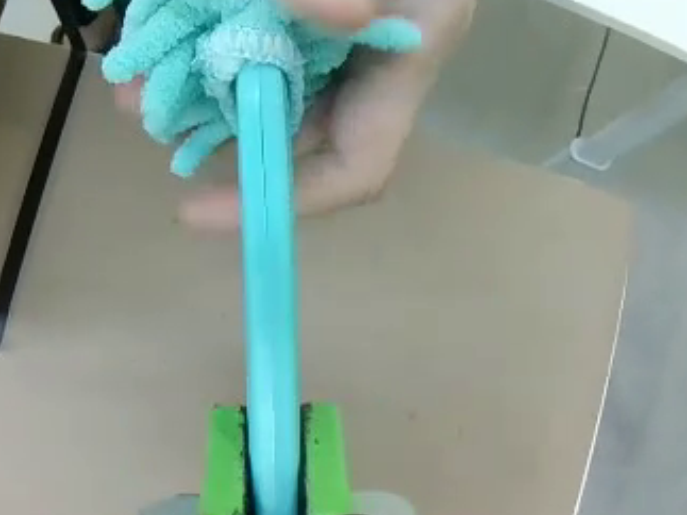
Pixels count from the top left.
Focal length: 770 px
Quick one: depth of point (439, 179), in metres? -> The depth of point (439, 179) is 0.503 metres.
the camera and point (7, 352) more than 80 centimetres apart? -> no
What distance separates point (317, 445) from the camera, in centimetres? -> From the viewpoint of this photo, point (317, 445) is 13.1 centimetres away.
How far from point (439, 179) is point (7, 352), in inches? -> From point (7, 352) to point (439, 179) it is 11.8 inches.
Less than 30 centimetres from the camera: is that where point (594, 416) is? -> no
